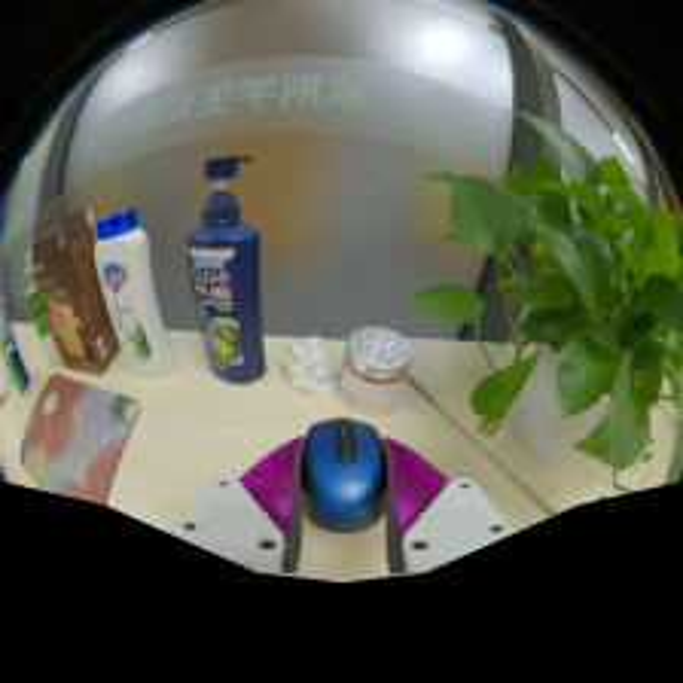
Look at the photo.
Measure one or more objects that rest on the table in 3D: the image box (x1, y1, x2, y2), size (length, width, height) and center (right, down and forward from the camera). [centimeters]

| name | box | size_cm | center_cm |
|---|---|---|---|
| glass jar | [342, 326, 412, 415] | [6.2, 6.1, 7.1] | [3.2, 3.5, 28.0] |
| crumpled white paper | [281, 335, 332, 396] | [5.5, 5.1, 3.6] | [-3.8, 3.1, 30.2] |

